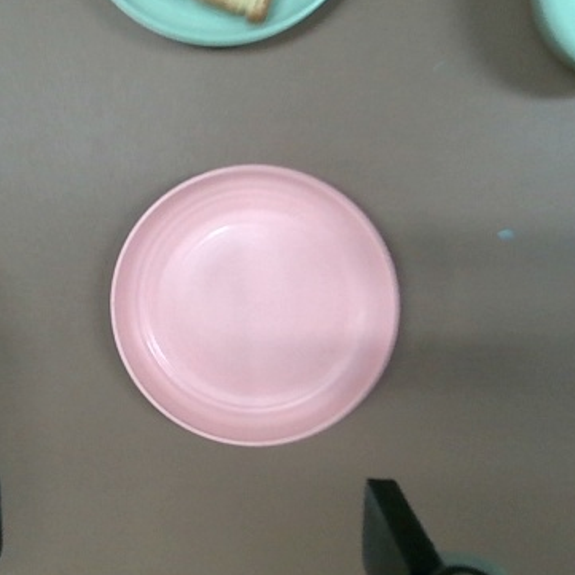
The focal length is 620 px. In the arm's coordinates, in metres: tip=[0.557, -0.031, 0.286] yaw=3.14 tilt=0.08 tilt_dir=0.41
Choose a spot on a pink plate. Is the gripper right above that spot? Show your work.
Pink plate: pixel (257, 303)
Spot straight below the gripper: (236, 315)
Offset right in the picture ≈ 0.016 m
Offset up in the picture ≈ 0.008 m
Picture right, in the arm's axes = (cos(yaw), sin(yaw)) = (cos(3.14), sin(3.14)) = (-1.000, 0.002)
Picture up, in the arm's axes = (-sin(yaw), cos(yaw)) = (-0.002, -1.000)
Move = offset right · picture right + offset up · picture up = 0.016 · (-1.000, 0.002) + 0.008 · (-0.002, -1.000) = (-0.016, -0.008) m
New position = tip + move = (0.557, -0.031) + (-0.016, -0.008) = (0.541, -0.039) m
Length of the move = √((-0.016)² + (-0.008)²) = 0.018 m
Lined up (within 0.02 m)? 0.018 < 0.02, so yes
